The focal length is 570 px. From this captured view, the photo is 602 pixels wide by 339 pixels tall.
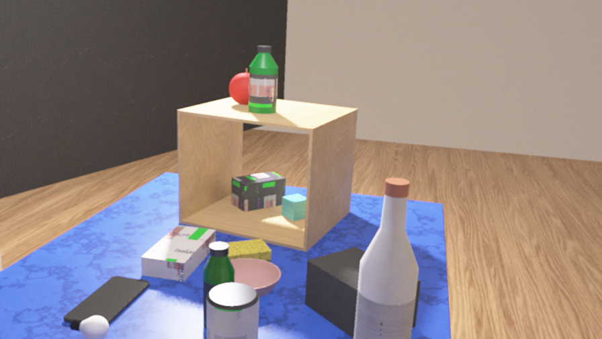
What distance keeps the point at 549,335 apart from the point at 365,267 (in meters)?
1.800

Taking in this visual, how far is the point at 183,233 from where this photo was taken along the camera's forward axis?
3.886ft

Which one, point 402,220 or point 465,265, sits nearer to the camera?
point 402,220

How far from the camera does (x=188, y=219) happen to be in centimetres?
134.9

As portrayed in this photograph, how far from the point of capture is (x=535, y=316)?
2342 millimetres

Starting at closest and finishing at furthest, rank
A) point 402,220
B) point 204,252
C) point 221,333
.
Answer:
point 402,220 < point 221,333 < point 204,252

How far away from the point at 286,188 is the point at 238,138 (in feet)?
0.697

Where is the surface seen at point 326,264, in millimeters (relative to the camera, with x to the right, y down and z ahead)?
(43, 162, 964)

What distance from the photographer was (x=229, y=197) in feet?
4.977

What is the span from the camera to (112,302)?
0.963 metres

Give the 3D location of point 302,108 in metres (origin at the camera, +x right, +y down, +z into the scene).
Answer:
(0.002, -0.147, 1.368)

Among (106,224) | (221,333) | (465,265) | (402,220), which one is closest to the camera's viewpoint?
(402,220)

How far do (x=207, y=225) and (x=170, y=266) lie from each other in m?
0.263

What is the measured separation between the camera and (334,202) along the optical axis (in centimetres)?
134.8

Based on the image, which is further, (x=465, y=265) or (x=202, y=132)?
(x=465, y=265)

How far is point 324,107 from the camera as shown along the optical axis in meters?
1.402

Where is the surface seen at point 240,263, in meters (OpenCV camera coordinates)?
(-0.115, 0.178, 1.077)

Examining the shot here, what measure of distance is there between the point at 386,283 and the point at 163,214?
81.4 centimetres

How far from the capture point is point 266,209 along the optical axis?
1.441 metres

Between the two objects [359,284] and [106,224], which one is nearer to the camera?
[359,284]

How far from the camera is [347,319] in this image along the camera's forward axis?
910 mm

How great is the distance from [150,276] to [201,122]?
16.71 inches

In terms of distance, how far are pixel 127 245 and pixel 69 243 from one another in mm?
123
